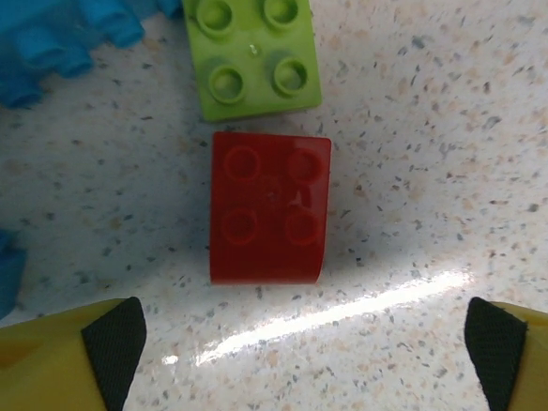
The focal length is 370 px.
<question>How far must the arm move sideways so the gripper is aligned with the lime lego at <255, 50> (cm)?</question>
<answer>Left 1.3cm</answer>
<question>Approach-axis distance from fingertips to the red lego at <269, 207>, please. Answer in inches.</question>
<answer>0.6in</answer>
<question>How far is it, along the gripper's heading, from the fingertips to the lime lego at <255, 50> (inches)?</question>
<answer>1.2in</answer>
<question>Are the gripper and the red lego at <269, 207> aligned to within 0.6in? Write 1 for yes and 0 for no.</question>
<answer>0</answer>
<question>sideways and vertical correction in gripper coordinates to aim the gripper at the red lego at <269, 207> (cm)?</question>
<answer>Left 1.0cm and up 2.3cm</answer>
